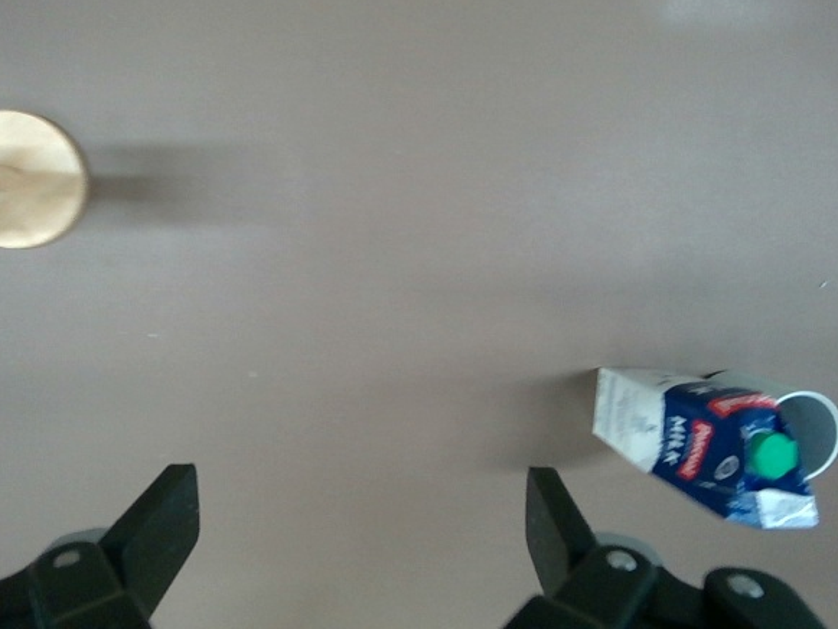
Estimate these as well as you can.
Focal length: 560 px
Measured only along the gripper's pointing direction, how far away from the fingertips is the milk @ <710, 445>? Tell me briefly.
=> 25.4cm along the approach axis.
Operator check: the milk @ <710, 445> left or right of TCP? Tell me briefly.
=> Confirmed: right.
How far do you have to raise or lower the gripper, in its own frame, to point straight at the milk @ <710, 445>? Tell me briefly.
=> You'd move 8.0cm down.
